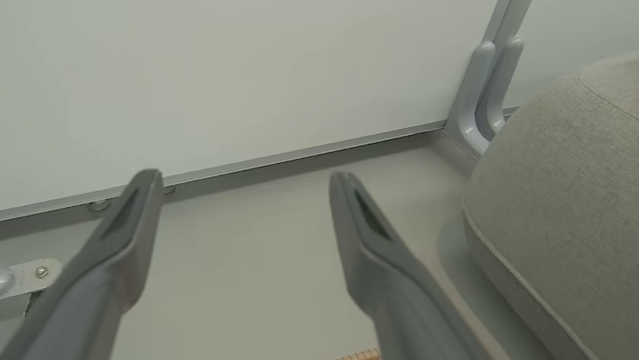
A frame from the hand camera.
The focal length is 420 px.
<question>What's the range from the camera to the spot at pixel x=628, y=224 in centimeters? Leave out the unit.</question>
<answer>43.5</answer>
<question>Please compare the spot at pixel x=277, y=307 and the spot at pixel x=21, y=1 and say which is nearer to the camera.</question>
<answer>spot at pixel x=21, y=1</answer>
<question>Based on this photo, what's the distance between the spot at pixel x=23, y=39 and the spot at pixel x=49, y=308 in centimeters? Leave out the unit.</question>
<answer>47.6</answer>
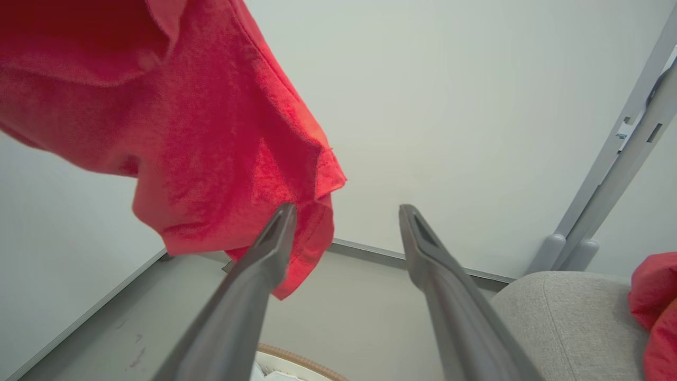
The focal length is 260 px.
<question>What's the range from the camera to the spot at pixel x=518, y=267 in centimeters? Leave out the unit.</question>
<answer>64.0</answer>
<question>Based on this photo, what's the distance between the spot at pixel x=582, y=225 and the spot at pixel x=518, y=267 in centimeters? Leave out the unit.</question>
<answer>17.0</answer>
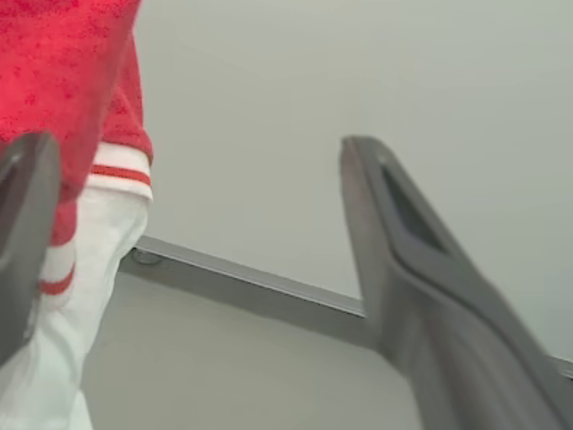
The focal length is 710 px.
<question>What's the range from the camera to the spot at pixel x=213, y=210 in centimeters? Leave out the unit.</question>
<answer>76.8</answer>
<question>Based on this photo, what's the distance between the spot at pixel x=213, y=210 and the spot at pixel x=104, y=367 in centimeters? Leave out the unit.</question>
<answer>19.7</answer>
